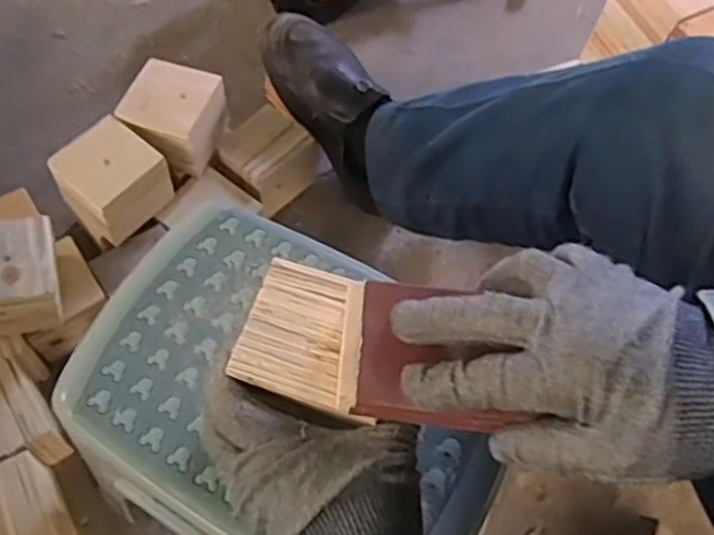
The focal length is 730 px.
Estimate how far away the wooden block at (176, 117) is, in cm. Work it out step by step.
Opposite edges: (129, 85), (217, 144)
Real span ~ 12.5 cm
Apparent span = sqrt((217 - 129)**2 + (144 - 85)**2) = 106 px
Depth = focal length * real span / apparent span = 730 * 12.5 / 106 = 86.1 cm
